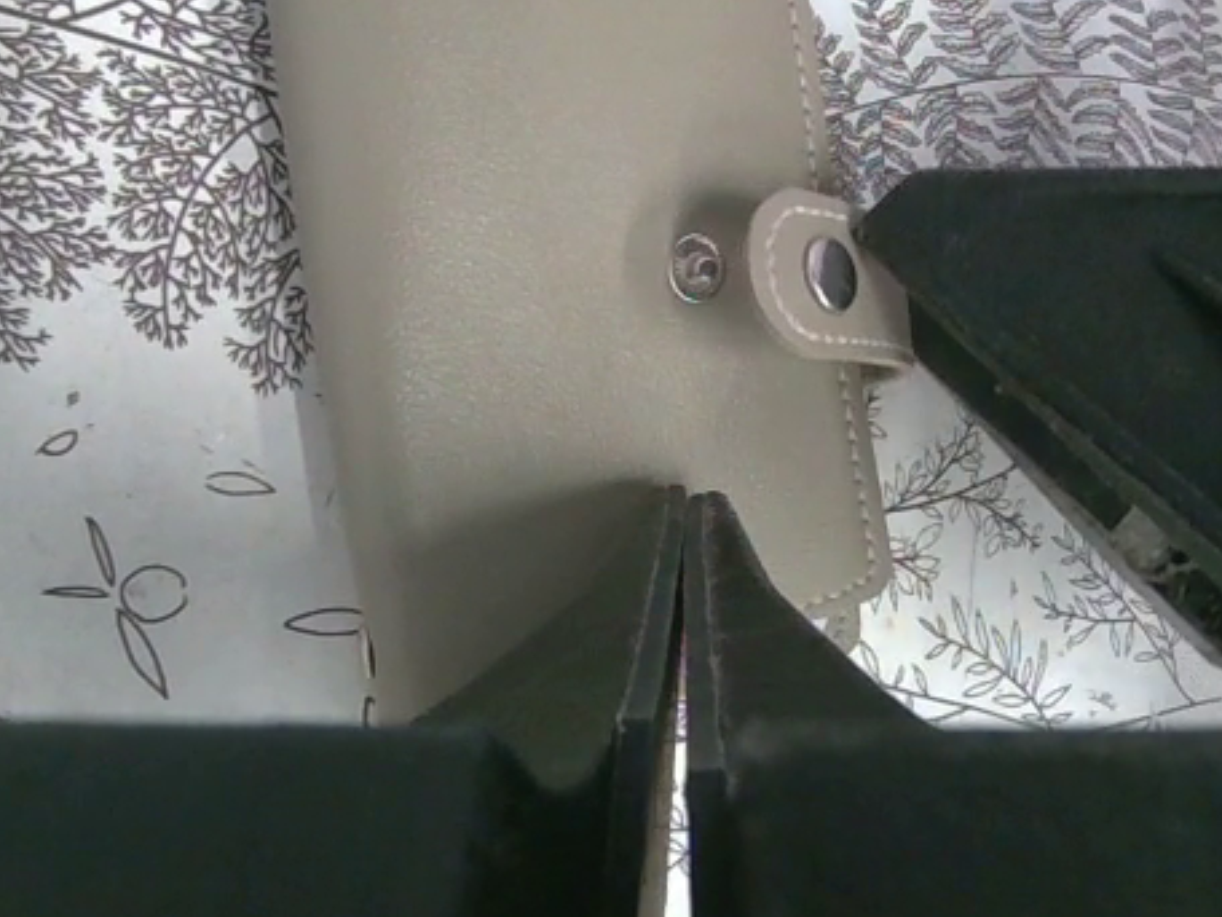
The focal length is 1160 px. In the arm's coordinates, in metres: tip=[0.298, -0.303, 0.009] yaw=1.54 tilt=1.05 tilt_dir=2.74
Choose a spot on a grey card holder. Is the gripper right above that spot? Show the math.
Grey card holder: at (550, 95)
Going straight down, the gripper lands at: (627, 508)
Gap right in the picture: about -0.020 m
Gap up in the picture: about 0.052 m
Picture right, in the arm's axes = (cos(yaw), sin(yaw)) = (cos(1.54), sin(1.54)) = (0.031, 1.000)
Picture up, in the arm's axes = (-sin(yaw), cos(yaw)) = (-1.000, 0.031)
Move = gap right * picture right + gap up * picture up = -0.020 * (0.031, 1.000) + 0.052 * (-1.000, 0.031) = (-0.053, -0.018) m
Target = tip + move = (0.298, -0.303) + (-0.053, -0.018) = (0.245, -0.321) m
Length of the move = sqrt((-0.053)^2 + (-0.018)^2) = 0.056 m
Lined up (within 0.02 m)? 0.056 >= 0.02, so no
